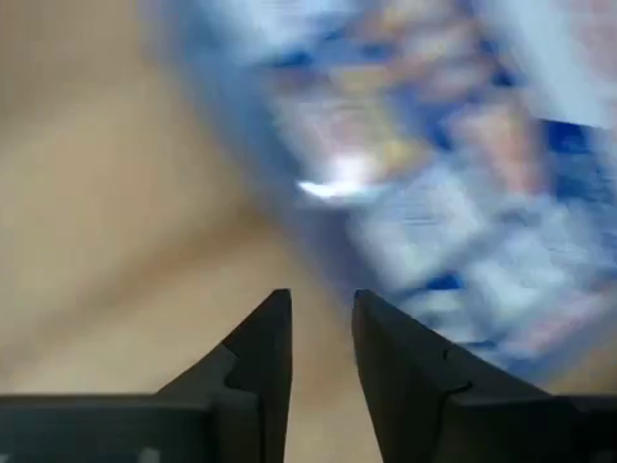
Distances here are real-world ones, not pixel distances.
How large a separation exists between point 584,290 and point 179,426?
200mm

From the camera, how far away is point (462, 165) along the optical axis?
16.1cm

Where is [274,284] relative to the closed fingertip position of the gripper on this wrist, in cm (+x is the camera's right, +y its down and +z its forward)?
(-1.6, -0.1, 4.0)

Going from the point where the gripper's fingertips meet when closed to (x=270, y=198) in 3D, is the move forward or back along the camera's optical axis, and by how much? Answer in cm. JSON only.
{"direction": "forward", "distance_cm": 3.5}

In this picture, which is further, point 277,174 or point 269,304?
point 277,174

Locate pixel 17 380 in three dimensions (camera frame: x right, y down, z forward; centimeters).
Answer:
(-9.8, 5.0, 13.2)

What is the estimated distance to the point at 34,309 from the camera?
0.428 feet

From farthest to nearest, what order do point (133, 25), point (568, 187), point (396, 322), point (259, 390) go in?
1. point (568, 187)
2. point (133, 25)
3. point (396, 322)
4. point (259, 390)

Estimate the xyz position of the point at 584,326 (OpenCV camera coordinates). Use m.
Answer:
(0.122, 0.042, 0.189)

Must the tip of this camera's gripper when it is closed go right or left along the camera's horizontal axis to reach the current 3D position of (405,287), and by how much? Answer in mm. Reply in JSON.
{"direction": "right", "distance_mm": 33}

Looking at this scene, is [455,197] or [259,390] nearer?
[259,390]

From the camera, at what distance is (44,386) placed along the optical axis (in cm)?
13.5

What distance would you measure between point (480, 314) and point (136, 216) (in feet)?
0.455

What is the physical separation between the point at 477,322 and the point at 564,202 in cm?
6.1

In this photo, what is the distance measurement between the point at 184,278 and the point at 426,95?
10.8 centimetres

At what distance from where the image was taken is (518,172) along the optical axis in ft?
0.550

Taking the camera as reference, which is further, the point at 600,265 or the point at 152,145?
the point at 600,265

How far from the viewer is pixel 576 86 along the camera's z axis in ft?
0.552

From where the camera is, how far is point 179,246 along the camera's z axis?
13.9 cm

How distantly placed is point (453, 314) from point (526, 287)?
1.37 inches

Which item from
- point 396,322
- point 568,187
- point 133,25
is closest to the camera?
point 396,322

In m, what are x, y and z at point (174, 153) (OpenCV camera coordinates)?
(-0.044, -0.025, 0.134)

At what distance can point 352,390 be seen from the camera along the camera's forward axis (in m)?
0.165

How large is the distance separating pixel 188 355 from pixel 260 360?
89mm

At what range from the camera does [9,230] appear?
12.5cm

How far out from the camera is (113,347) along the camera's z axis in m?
0.139

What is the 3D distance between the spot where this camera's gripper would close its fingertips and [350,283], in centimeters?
4.9
